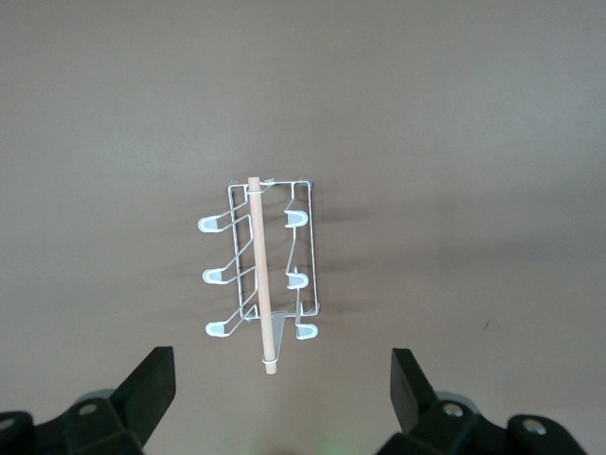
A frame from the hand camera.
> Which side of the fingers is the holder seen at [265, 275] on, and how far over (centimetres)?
3.9 centimetres left or so.
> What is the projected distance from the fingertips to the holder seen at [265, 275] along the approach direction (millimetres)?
The holder seen at [265, 275]: 283 millimetres.
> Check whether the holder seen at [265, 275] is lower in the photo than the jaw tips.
No.
